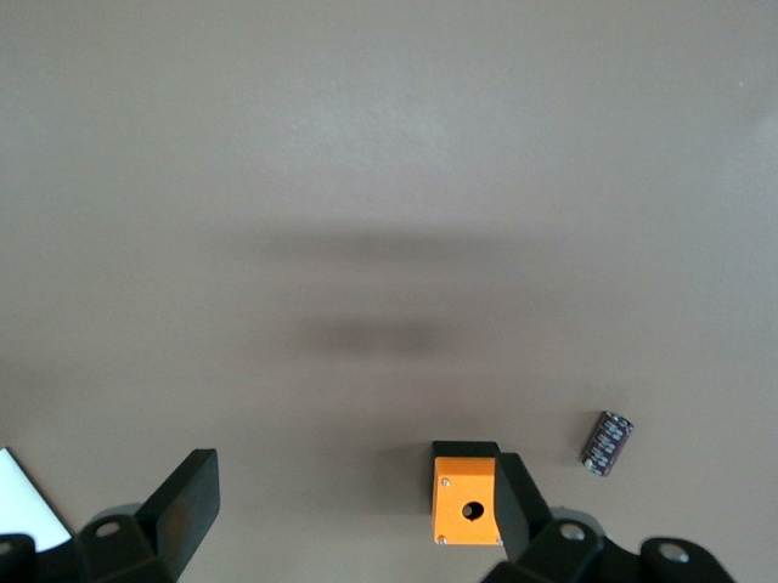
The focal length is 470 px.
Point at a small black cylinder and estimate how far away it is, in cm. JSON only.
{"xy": [608, 441], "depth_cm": 48.4}
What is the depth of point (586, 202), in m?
0.449
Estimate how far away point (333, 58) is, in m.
0.416
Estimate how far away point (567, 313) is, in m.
0.476
